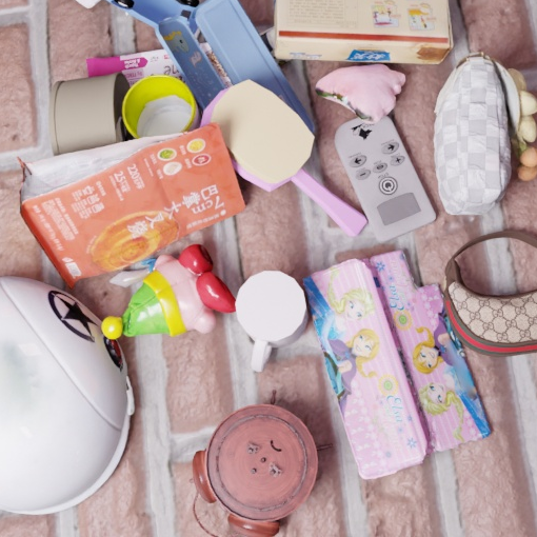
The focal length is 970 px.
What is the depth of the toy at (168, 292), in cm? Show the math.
Opposite edges: (102, 328), (234, 298)
Actual size parallel to the image plane ≈ 15.2 cm
Size in pixels = √((234 - 102)² + (328 - 298)²) = 135 px
Distance = focal length · actual size / size in pixels = 970 · 15.2 / 135 = 109.2 cm
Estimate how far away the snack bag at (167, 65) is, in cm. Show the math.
Opposite edges: (86, 62), (221, 65)
Actual size parallel to the image plane ≈ 16.6 cm
Size in pixels = √((221 - 86)² + (65 - 62)²) = 135 px
Distance = focal length · actual size / size in pixels = 970 · 16.6 / 135 = 119.3 cm
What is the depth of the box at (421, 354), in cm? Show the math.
Opposite edges: (348, 260), (420, 461)
Actual size parallel to the image plane ≈ 23.5 cm
Size in pixels = √((420 - 348)² + (461 - 260)²) = 214 px
Distance = focal length · actual size / size in pixels = 970 · 23.5 / 214 = 106.5 cm
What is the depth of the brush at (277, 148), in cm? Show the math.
Opposite edges: (237, 85), (352, 236)
Actual size parallel to the image plane ≈ 21.6 cm
Size in pixels = √((352 - 237)² + (236 - 85)²) = 190 px
Distance = focal length · actual size / size in pixels = 970 · 21.6 / 190 = 110.3 cm
